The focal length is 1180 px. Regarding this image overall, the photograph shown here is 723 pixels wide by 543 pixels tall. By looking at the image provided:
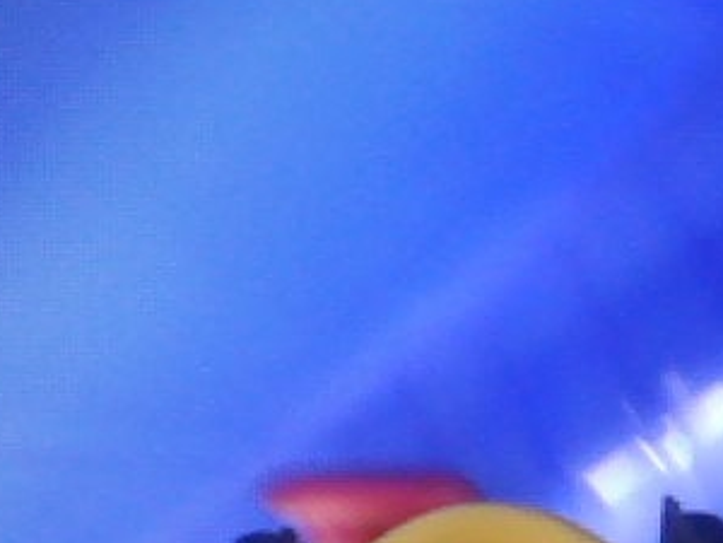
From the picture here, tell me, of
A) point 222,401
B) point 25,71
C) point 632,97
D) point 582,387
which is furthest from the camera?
point 222,401

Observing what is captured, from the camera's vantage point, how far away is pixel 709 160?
0.647 feet

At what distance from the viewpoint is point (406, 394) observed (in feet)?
0.771

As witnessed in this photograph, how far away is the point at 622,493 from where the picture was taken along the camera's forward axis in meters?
0.200

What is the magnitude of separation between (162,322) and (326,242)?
0.100 ft

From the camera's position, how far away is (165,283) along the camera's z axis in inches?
7.53

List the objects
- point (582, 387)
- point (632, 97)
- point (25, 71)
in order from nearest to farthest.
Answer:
point (25, 71), point (632, 97), point (582, 387)

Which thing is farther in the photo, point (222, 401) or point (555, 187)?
point (222, 401)

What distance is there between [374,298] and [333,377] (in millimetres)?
27

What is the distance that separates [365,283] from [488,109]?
0.045 metres

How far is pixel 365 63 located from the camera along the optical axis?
16.3cm

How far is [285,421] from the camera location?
24.5 cm

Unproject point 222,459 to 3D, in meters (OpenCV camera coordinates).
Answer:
(-0.029, 0.039, 0.251)

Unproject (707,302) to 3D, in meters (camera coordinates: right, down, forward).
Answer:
(0.058, 0.005, 0.195)

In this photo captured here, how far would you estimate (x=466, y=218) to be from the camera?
203 mm

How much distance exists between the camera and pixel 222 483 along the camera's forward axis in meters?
0.259

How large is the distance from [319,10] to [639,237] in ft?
0.263

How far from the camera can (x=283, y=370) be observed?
0.227 meters

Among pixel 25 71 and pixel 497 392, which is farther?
pixel 497 392

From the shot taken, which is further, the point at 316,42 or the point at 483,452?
the point at 483,452

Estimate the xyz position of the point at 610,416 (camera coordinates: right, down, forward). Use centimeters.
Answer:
(4.4, 2.5, 20.4)

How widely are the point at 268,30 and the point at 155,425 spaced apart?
10.1 cm

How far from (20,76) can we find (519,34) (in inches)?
2.64
